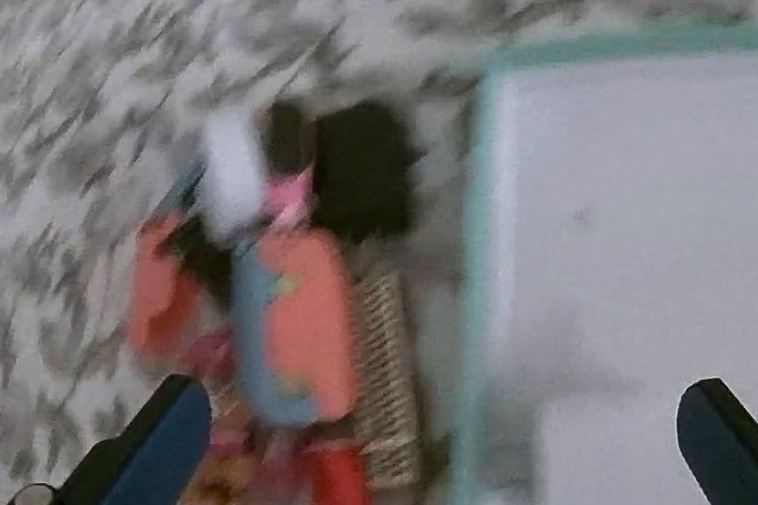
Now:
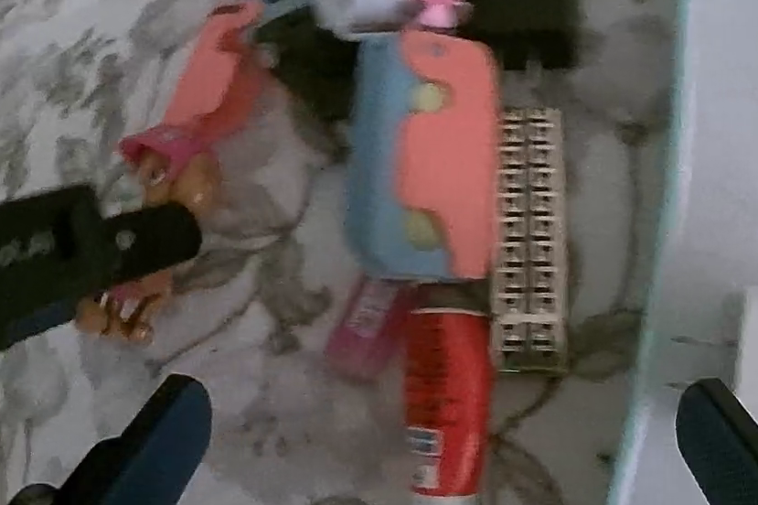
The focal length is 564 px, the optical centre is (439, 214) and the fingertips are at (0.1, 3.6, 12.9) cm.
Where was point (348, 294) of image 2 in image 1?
[263, 440]
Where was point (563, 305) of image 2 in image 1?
[416, 428]
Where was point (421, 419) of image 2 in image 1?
out of view
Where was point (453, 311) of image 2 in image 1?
[332, 446]
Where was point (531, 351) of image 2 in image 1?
[395, 468]
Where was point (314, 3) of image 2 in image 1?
[202, 216]
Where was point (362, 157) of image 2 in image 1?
[243, 342]
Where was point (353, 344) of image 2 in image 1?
[272, 476]
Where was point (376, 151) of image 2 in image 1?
[251, 336]
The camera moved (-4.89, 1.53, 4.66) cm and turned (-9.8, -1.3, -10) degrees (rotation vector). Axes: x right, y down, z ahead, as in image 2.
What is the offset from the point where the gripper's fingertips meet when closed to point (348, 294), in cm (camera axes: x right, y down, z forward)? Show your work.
Match in image 1: (263, 440)
Lens distortion: too large to triangulate
Depth ≈ 18.2 cm
Right of the camera = (x - centre x) · depth / focal length = (348 - 439) · 18.2 / 564 = -2.9 cm
Down from the camera = (y - centre y) · depth / focal length = (294 - 214) · 18.2 / 564 = 2.6 cm
From the fingertips = (right, down, depth) - fingertips = (-2.9, 2.6, 18.2) - (0.1, 3.6, 12.9) = (-3.0, -1.0, 5.3) cm
Is that point where the fingertips would close? no
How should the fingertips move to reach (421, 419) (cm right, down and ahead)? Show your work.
Match in image 1: out of view, so can't triangulate
Depth ≈ 14.5 cm
Right of the camera ≈ -0.5 cm
Down from the camera ≈ 5.5 cm
From the fingertips = (right, down, depth) - fingertips = (-0.5, 5.5, 14.5) - (0.1, 3.6, 12.9) = (-0.6, 1.9, 1.6) cm
Is that point where the fingertips would close? no
